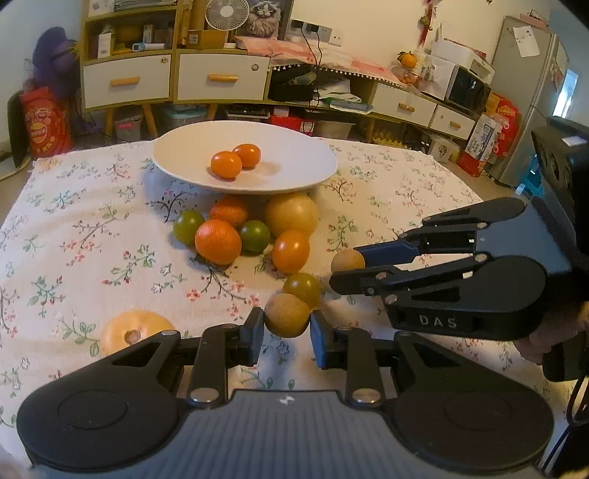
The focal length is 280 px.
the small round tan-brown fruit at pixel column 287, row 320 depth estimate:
14.8 centimeters
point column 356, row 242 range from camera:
26.6 centimeters
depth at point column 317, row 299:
19.4 centimeters
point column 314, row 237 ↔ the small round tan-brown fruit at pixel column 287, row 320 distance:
13.5 centimeters
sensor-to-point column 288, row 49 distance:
90.6 centimeters
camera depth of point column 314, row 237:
27.0 centimeters
